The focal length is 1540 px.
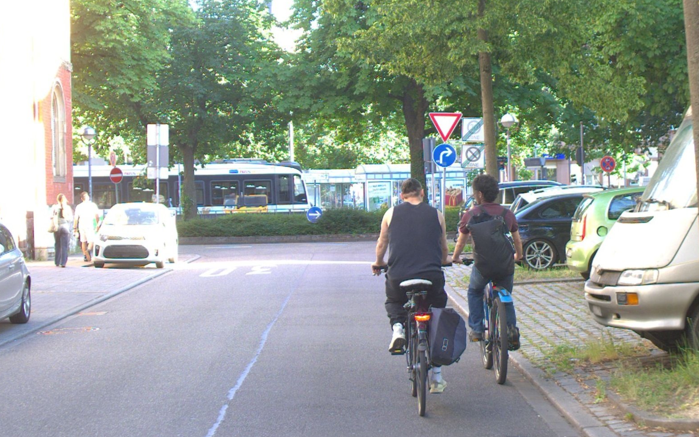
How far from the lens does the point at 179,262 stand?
1399 inches

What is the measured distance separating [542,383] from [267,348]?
3843 mm

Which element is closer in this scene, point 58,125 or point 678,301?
point 678,301

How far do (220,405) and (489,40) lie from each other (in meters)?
12.8

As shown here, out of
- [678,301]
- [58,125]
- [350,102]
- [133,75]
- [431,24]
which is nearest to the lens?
[678,301]

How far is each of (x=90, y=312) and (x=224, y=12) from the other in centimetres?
3507

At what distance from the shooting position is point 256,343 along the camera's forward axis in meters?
16.5

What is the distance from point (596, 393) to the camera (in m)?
12.0

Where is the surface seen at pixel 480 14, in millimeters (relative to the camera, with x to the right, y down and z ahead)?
(2005, -3107, 23526)

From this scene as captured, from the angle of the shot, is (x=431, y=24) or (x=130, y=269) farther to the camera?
(x=130, y=269)

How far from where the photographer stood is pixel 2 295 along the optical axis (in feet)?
59.3

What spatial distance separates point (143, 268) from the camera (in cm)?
3438

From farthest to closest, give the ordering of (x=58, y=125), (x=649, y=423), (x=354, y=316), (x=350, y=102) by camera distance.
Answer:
(x=350, y=102), (x=58, y=125), (x=354, y=316), (x=649, y=423)

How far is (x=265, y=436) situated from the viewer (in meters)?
10.3

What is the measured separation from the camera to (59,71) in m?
40.4

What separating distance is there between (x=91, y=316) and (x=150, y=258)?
13264 millimetres

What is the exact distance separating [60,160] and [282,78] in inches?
599

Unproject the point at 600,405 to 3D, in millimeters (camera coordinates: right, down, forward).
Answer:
(1875, 1389, 11443)

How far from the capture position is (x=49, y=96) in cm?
3974

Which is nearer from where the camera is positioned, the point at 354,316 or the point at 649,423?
the point at 649,423

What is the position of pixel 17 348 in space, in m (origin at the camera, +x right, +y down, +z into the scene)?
(-3.78, 1.47, 17.50)

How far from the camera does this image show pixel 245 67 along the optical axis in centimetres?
5512

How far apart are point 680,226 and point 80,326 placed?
10.1m
